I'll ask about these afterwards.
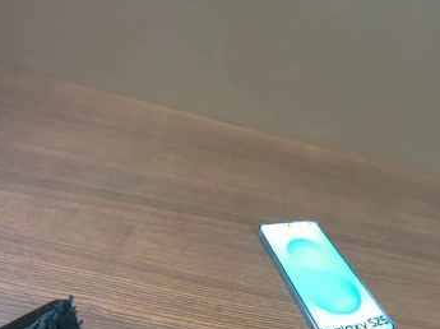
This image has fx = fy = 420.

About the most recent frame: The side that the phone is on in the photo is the right.
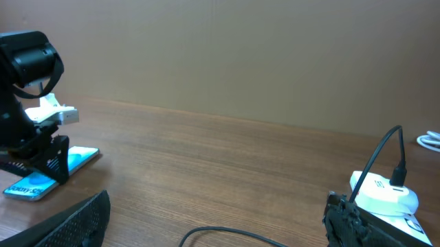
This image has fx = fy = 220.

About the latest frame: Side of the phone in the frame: left.
